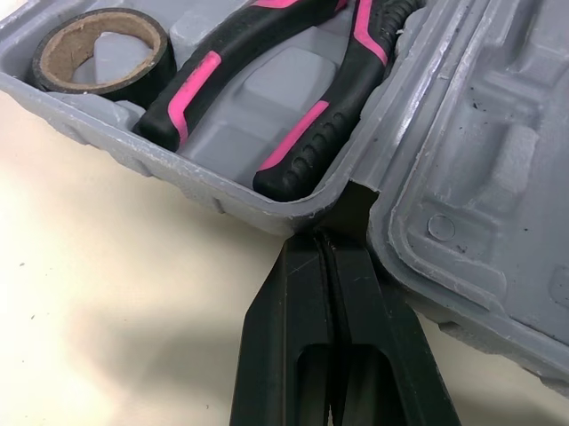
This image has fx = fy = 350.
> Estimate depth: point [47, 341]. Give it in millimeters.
The camera is 90 millimeters from point [47, 341].
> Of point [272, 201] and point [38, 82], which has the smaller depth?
That's point [272, 201].
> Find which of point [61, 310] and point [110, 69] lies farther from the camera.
Point [110, 69] is the more distant one.
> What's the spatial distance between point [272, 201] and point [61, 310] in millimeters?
The distance is about 65 millimeters.
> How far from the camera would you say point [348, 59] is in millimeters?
Looks like 111 millimeters.
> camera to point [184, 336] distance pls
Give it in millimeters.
91 millimeters from the camera.
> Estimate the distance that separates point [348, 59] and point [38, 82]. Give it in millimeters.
I'd say 98 millimeters.
